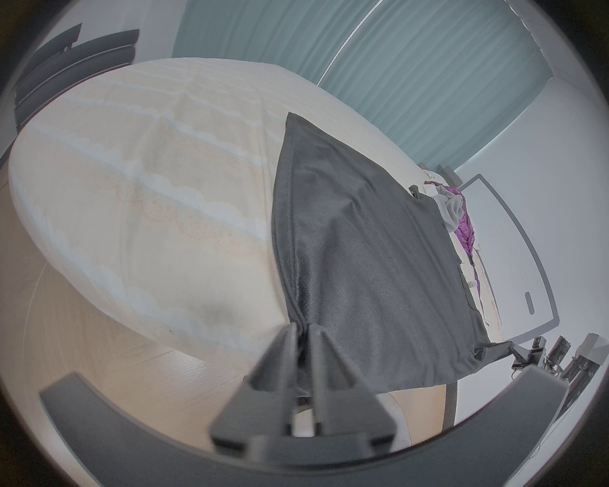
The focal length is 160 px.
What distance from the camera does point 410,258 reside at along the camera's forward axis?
209 millimetres

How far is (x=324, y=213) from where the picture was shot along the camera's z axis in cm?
15.0

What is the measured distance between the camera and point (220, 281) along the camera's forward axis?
0.293ft

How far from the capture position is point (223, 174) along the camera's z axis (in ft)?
0.402

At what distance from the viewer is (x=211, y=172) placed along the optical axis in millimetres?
118

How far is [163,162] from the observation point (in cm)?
9.8

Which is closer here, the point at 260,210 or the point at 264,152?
the point at 260,210

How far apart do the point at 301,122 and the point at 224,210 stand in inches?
8.72

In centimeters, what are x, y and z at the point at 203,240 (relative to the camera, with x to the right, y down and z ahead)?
(-6.2, -0.2, 9.4)

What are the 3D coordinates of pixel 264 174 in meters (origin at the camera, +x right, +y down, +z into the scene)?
(-0.037, -0.063, 0.144)

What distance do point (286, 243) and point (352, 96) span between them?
5.549ft

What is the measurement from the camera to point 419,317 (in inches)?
6.50

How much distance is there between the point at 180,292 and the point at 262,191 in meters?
0.098

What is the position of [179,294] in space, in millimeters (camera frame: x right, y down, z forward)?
(-69, 28, 76)

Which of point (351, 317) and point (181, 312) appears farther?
point (351, 317)

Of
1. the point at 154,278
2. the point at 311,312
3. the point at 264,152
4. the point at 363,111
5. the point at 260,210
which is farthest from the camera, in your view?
the point at 363,111

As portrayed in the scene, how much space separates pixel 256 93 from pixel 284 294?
370mm

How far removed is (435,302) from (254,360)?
0.256m

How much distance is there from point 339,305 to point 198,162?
0.528ft

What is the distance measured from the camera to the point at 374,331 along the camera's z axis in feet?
0.403

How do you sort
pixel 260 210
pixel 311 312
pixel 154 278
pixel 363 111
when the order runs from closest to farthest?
pixel 154 278
pixel 311 312
pixel 260 210
pixel 363 111

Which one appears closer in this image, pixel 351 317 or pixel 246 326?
pixel 246 326

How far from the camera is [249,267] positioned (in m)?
0.102
